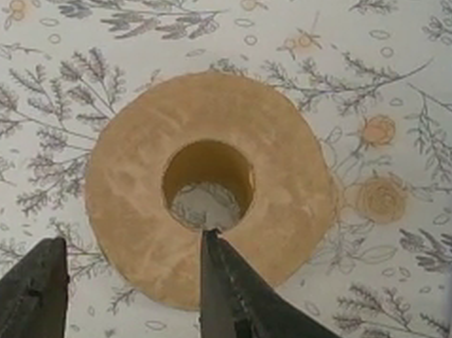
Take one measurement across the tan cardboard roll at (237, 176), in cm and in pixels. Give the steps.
True size ≈ 10.2 cm
Edges: (95, 230), (318, 146)
Size in the image = √((318 − 95)² + (230 − 146)²) = 238 px
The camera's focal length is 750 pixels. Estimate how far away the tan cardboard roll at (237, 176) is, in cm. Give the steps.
Depth = focal length × true size / size in the image = 750 × 10.2 / 238 = 32.1 cm
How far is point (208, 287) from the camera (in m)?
0.132
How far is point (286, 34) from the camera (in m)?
0.438
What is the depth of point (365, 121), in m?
0.426
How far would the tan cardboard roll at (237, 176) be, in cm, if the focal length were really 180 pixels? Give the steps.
Depth = focal length × true size / size in the image = 180 × 10.2 / 238 = 7.7 cm
